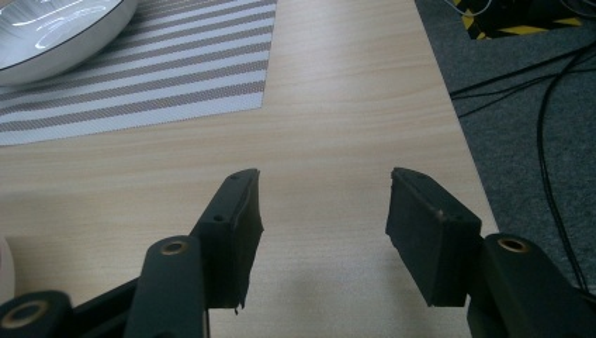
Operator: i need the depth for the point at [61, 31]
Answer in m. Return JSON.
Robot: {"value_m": 0.332}
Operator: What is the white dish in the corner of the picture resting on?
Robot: A striped placemat
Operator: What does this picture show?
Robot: A robot gripper's two black fingers are held open over a light wooden table, with a white dish on a striped placemat at the upper left and black cables on the grey carpet at the right.
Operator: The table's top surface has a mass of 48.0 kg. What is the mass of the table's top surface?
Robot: 48.0 kg
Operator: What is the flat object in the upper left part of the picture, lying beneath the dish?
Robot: It is a striped placemat.
